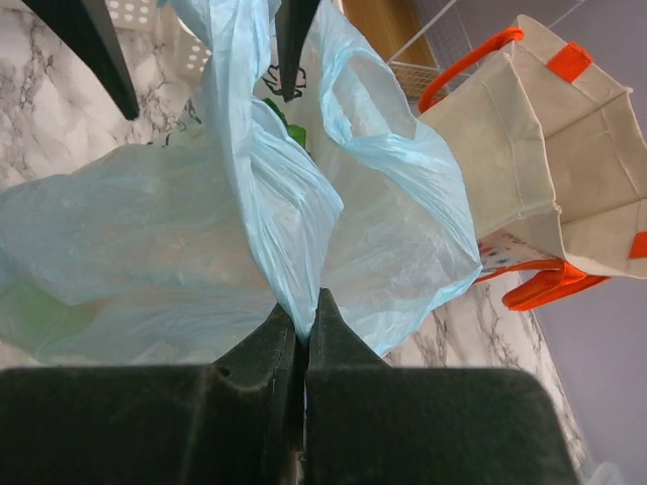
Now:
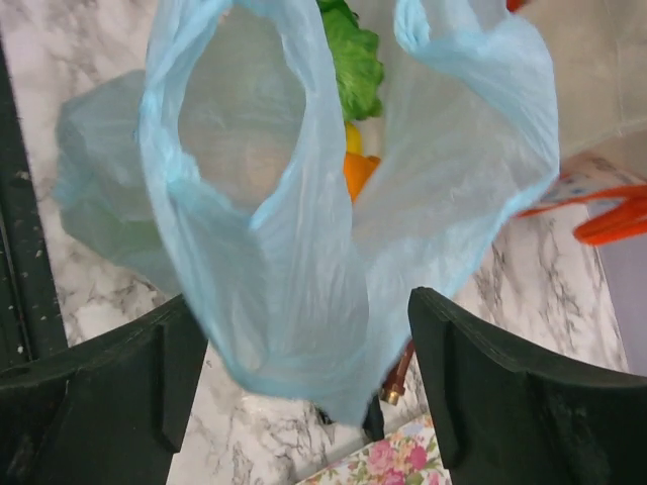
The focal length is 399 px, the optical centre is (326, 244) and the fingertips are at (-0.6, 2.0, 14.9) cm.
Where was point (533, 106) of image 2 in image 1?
[454, 208]
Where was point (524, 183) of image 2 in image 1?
[453, 273]
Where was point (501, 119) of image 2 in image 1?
[427, 216]
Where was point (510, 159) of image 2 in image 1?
[439, 253]
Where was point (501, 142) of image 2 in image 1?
[430, 238]
